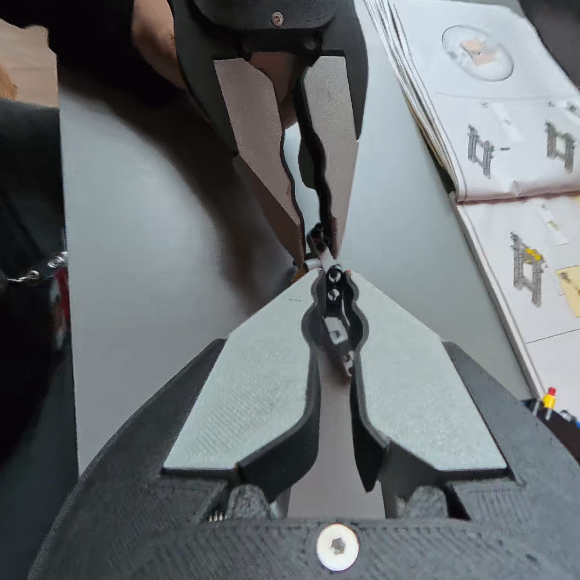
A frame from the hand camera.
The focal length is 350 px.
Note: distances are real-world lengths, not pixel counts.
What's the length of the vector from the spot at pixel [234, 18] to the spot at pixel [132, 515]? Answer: 18.9cm
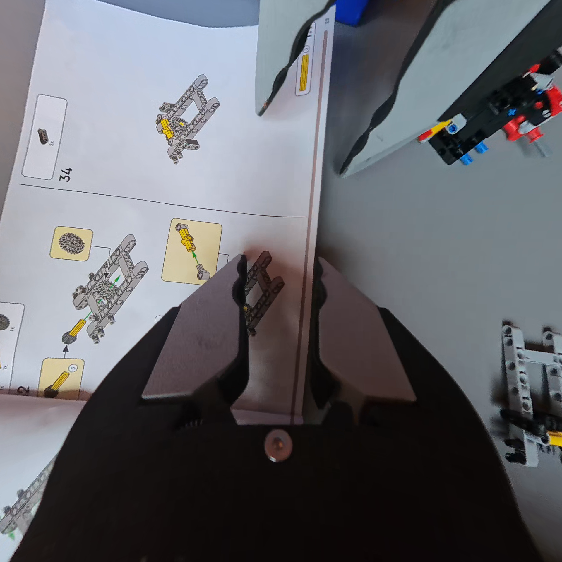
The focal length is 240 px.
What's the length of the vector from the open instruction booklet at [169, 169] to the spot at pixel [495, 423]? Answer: 28.5cm
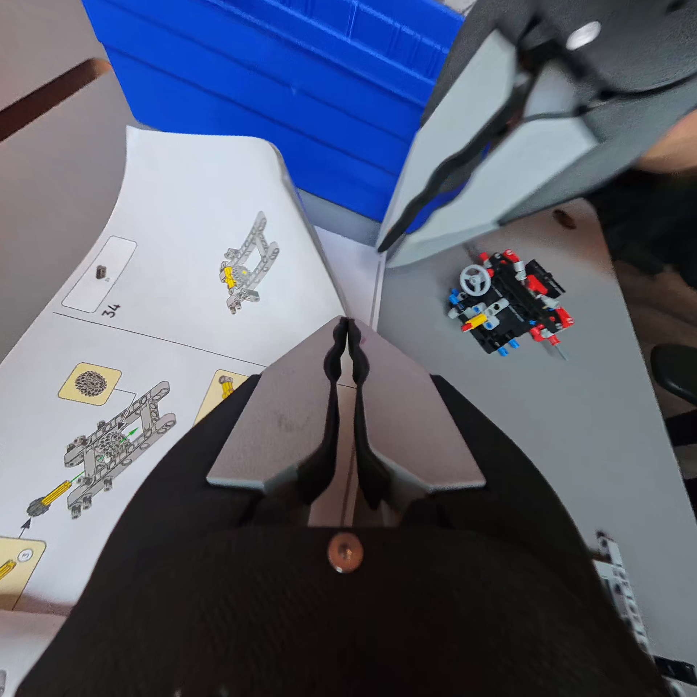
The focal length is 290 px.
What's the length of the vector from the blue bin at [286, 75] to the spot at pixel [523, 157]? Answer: 16.4cm
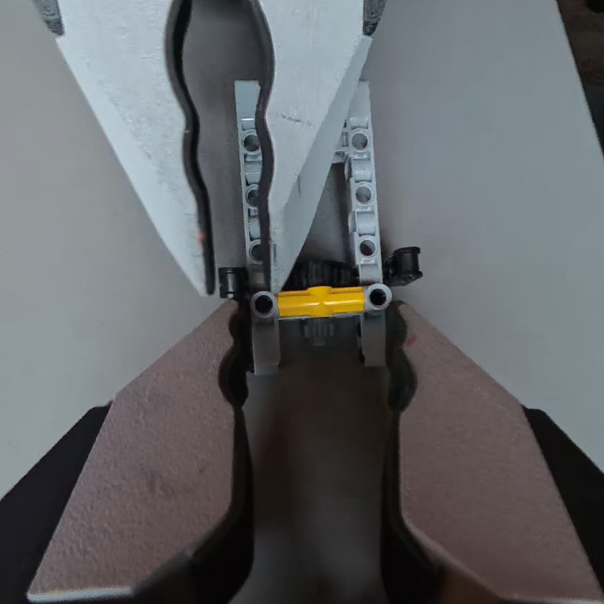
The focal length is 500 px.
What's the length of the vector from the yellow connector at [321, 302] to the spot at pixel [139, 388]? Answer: 5.9cm
